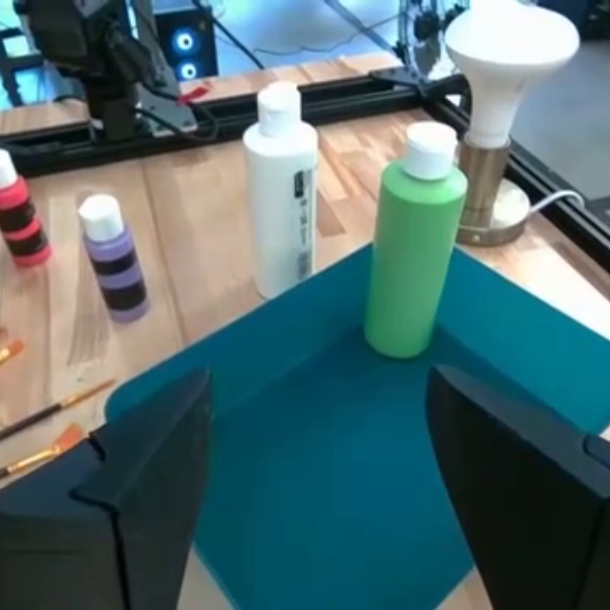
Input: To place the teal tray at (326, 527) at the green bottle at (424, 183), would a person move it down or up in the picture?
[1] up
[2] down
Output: 1
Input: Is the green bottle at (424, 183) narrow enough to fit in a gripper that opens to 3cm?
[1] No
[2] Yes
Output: 1
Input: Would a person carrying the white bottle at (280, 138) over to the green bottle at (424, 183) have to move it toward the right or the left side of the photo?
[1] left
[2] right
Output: 2
